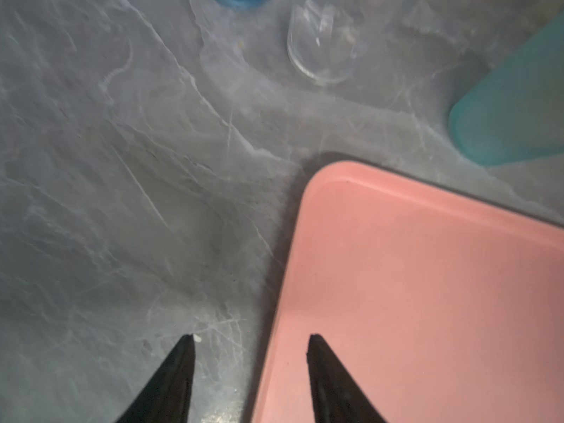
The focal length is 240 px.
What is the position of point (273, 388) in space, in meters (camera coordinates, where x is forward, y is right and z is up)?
(0.147, -0.006, -0.103)

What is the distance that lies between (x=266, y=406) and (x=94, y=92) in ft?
0.739

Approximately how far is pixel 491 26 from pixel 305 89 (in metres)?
0.188

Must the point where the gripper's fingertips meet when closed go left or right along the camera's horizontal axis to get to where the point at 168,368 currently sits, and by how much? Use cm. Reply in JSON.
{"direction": "left", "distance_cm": 2.6}

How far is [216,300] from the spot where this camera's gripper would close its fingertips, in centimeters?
6.3

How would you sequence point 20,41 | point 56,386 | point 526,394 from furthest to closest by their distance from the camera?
1. point 526,394
2. point 20,41
3. point 56,386

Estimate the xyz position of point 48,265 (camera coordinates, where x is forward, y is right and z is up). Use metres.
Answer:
(0.130, -0.144, -0.031)

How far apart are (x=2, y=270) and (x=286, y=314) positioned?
0.176 meters

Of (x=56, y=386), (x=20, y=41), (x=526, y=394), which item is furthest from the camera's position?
(x=526, y=394)

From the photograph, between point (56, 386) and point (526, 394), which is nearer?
point (56, 386)

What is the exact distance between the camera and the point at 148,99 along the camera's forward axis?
15.9 centimetres

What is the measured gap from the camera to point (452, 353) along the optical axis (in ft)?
0.574

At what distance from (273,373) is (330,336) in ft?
0.139

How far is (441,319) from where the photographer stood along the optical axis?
0.177 meters

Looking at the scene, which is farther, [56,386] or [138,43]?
[138,43]

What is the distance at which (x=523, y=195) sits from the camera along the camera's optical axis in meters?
0.213

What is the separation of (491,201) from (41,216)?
32.3 centimetres

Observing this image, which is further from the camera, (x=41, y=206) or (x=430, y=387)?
(x=430, y=387)

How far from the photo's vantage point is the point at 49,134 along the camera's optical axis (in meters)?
0.141

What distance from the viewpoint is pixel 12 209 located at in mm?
130

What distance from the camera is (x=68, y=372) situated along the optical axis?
12.5 centimetres

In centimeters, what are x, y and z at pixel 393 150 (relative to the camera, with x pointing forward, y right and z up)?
(19.4, 8.5, 4.4)

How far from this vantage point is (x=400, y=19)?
21.6 cm

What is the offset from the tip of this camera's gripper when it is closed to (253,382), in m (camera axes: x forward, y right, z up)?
(0.051, -0.007, -0.049)

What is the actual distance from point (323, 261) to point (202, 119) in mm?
127

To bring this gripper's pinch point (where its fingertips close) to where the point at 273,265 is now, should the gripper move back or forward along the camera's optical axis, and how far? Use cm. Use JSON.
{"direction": "forward", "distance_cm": 6.5}

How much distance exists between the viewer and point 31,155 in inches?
5.40
